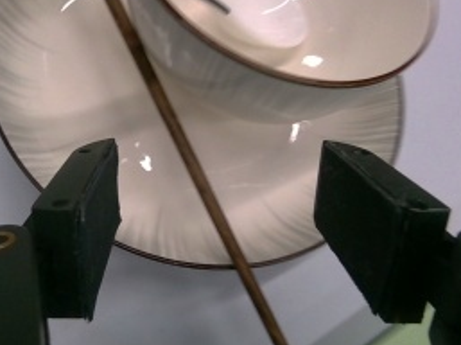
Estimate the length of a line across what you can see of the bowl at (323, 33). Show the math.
Real size ~ 10.2 cm
Opposite edges: (140, 35), (429, 35)
Size in the image = 429 - 140 = 289 px
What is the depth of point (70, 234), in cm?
7.2
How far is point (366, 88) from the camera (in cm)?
12.7
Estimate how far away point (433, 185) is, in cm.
20.5
